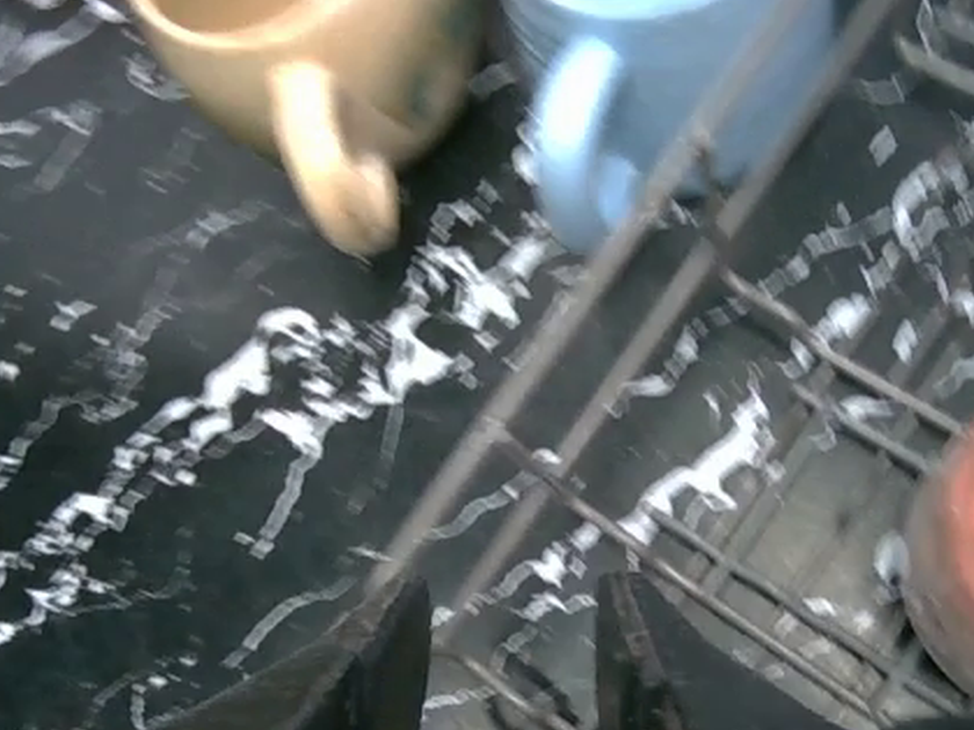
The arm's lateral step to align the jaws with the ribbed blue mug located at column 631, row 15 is 2.9 cm to the right.
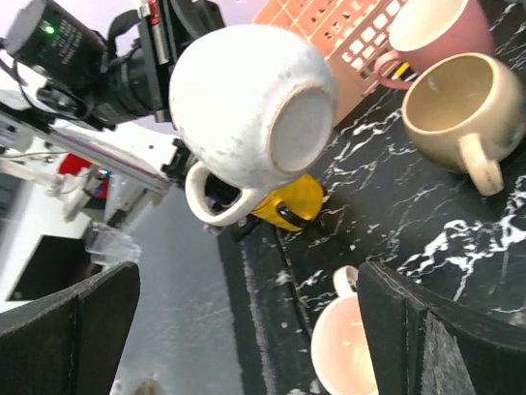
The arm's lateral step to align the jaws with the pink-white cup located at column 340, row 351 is 7.4 cm to the right.
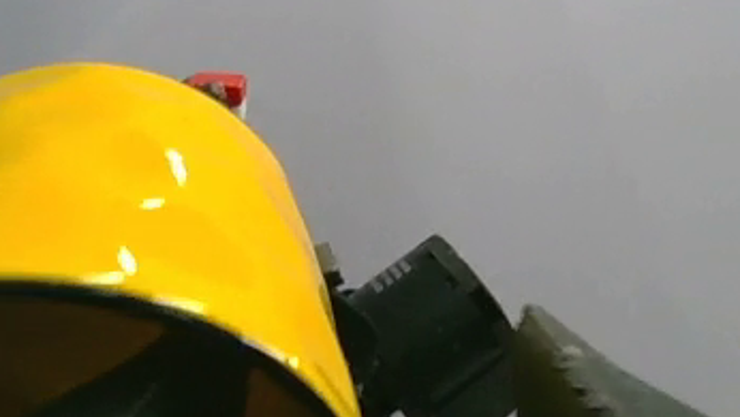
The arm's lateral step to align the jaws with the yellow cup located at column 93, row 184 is 3.7 cm to the left.
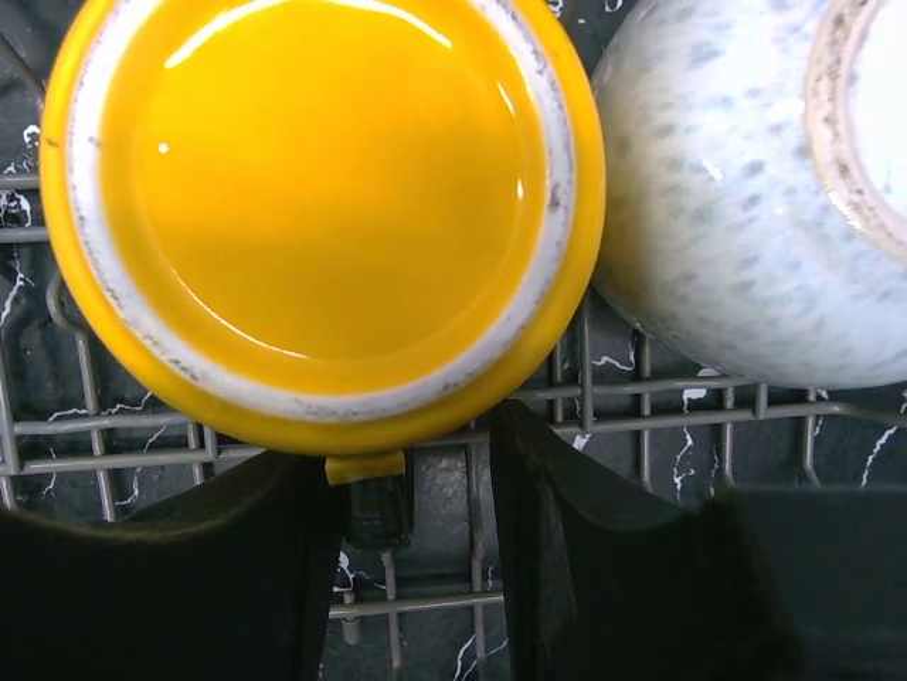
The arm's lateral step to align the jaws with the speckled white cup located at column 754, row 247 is 5.6 cm to the right.
